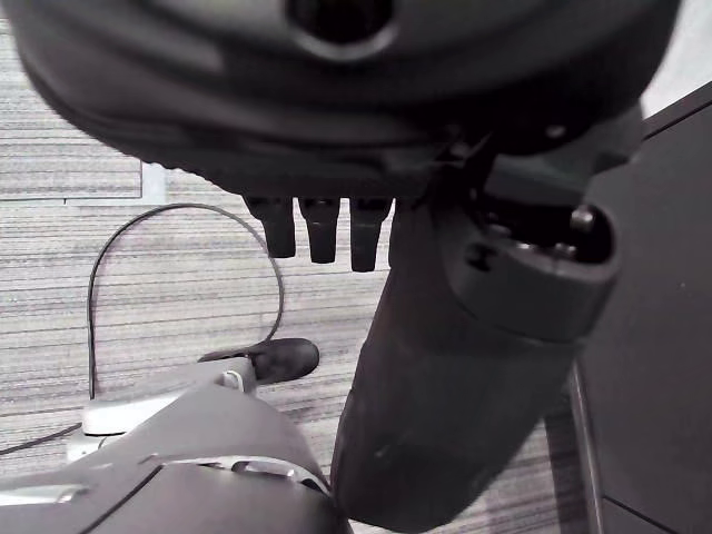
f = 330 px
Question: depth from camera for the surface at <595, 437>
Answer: 40.8 cm

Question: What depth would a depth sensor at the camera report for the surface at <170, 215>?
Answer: 56.1 cm

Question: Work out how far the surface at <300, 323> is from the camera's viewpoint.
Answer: 62.5 cm

